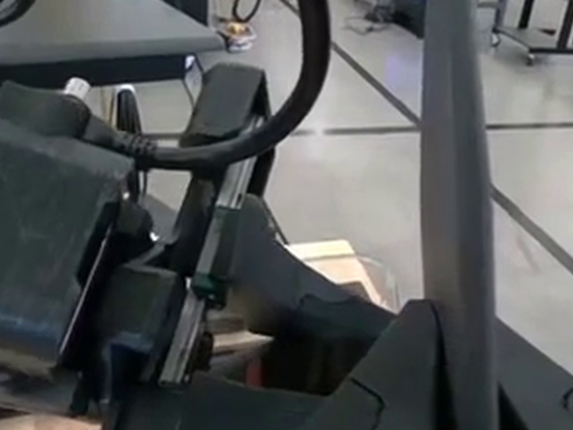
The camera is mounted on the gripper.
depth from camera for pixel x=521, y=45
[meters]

Pixel x=521, y=45 sits about 4.70 meters away.

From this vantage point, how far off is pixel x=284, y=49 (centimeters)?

About 422 centimeters from the camera.

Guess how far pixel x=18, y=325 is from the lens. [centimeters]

Pixel x=18, y=325 sits about 16 centimeters away.

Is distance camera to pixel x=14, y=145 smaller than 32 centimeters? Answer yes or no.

Yes

